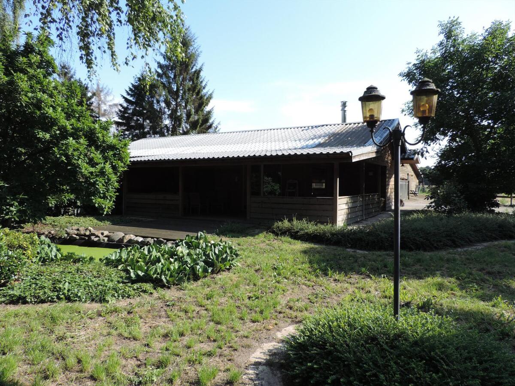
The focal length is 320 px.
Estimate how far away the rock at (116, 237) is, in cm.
787.9
